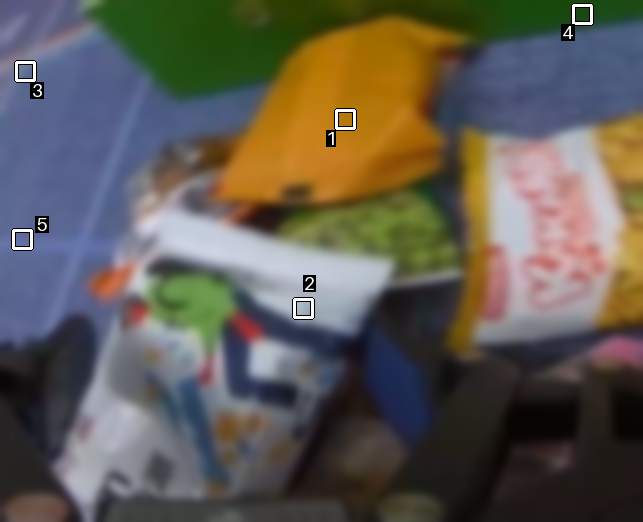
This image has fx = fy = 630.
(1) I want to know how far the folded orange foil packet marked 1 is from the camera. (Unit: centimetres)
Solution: About 17.7 cm.
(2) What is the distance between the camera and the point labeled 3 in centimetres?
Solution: About 40.2 cm.
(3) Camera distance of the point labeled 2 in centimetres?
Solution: About 13.9 cm.
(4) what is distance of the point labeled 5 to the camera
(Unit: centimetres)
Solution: About 30.4 cm.
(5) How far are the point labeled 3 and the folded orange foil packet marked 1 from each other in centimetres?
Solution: About 32.5 cm.
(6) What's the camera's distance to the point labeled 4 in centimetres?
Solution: About 19.3 cm.
